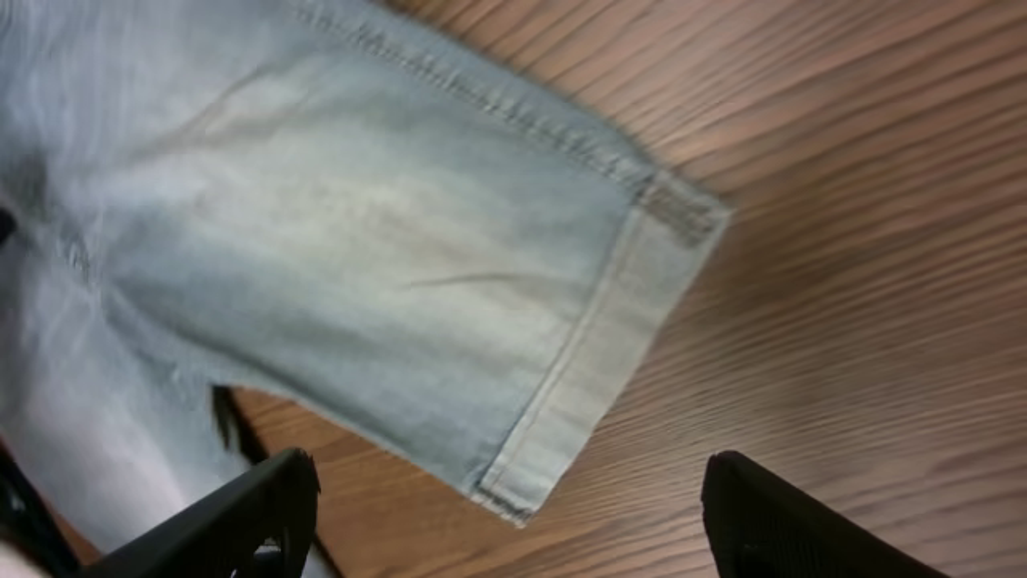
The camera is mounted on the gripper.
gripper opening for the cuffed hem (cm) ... 3
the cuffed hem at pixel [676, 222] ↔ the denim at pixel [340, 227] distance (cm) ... 18
